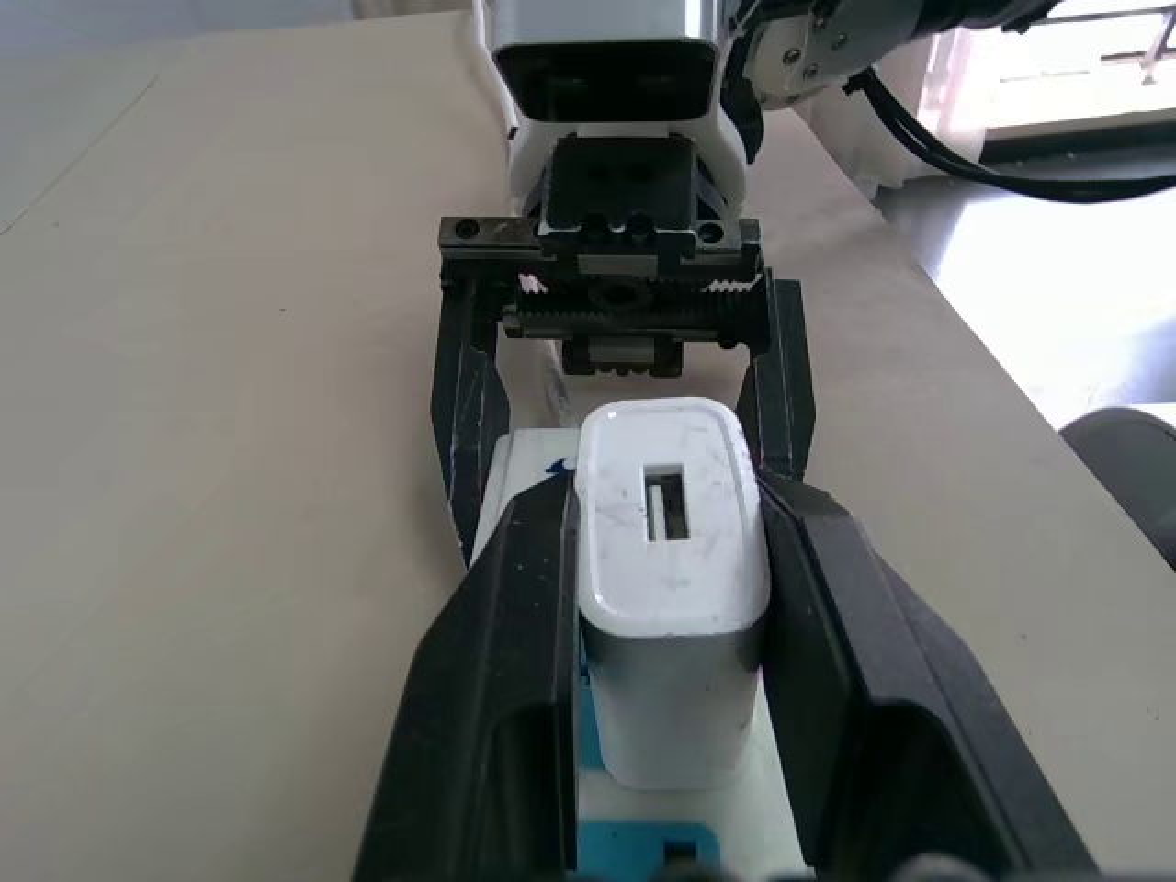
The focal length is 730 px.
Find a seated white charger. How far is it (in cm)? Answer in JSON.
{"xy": [671, 568], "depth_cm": 8.3}
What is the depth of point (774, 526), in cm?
8.5
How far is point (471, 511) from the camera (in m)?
0.148
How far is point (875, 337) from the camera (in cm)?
21.9
